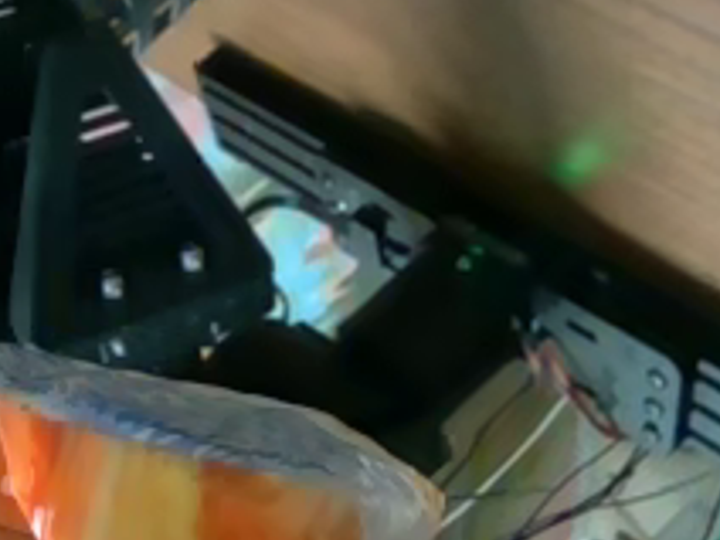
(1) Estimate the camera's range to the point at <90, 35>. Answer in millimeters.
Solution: 250
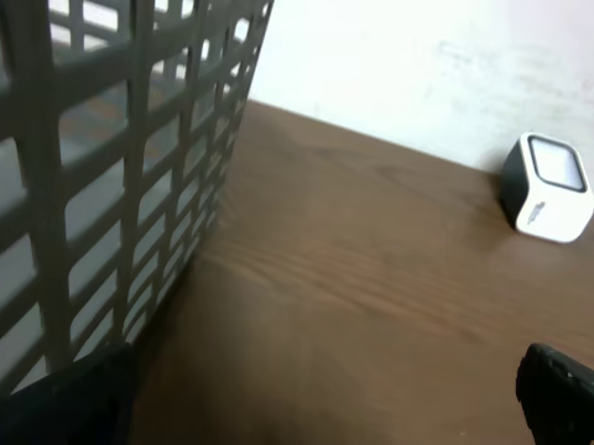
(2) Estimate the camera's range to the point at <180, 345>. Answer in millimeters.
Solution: 267
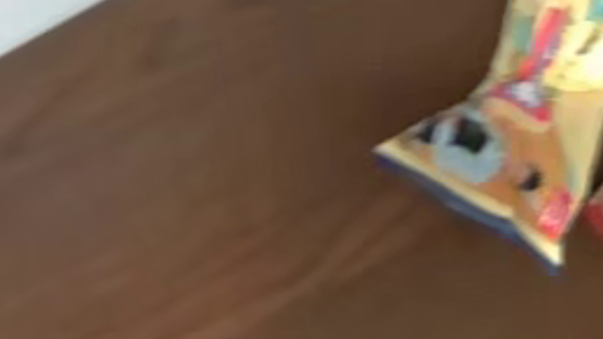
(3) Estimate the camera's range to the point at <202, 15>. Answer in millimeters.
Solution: 639
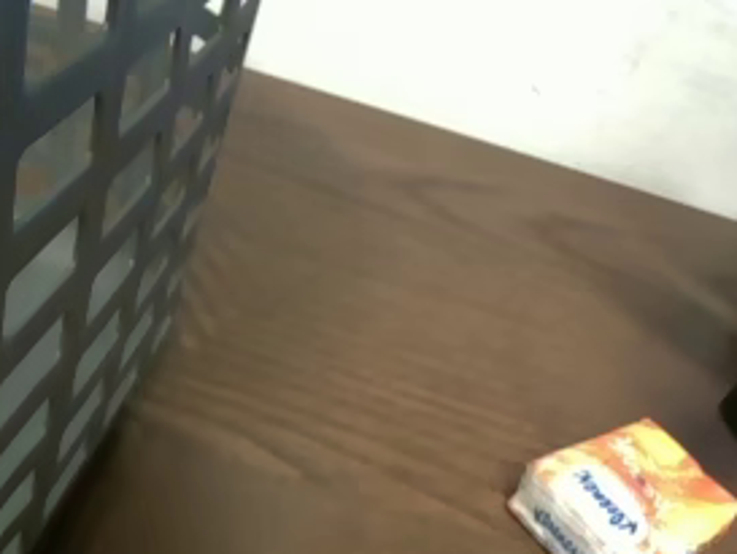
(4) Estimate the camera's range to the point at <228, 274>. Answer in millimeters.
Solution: 411
